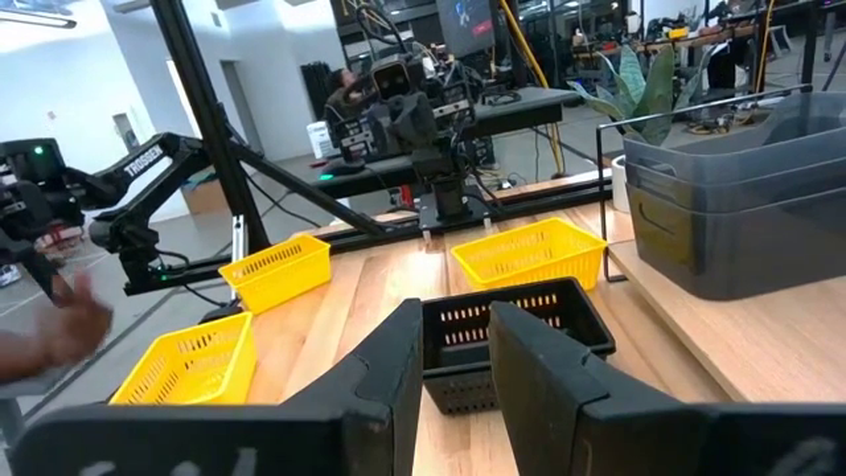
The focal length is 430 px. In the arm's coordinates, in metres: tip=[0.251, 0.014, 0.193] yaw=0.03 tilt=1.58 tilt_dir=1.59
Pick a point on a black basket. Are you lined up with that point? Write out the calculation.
Black basket: pixel (458, 385)
Spot straight below the gripper: below the image
Offset right in the image ≈ -0.016 m
Offset up in the image ≈ 0.187 m
Image right, in the arm's axes = (cos(yaw), sin(yaw)) = (cos(0.03), sin(0.03)) = (1.000, 0.030)
Image up, in the arm's axes = (-sin(yaw), cos(yaw)) = (-0.030, 1.000)
Move = offset right * image right + offset up * image up = -0.016 * (1.000, 0.030) + 0.187 * (-0.030, 1.000) = (-0.022, 0.187) m
Target = tip + move = (0.251, 0.014) + (-0.022, 0.187) = (0.229, 0.201) m
Length of the move = sqrt((-0.022)^2 + 0.187^2) = 0.188 m
Lined up (within 0.02 m)? 0.188 >= 0.02, so no
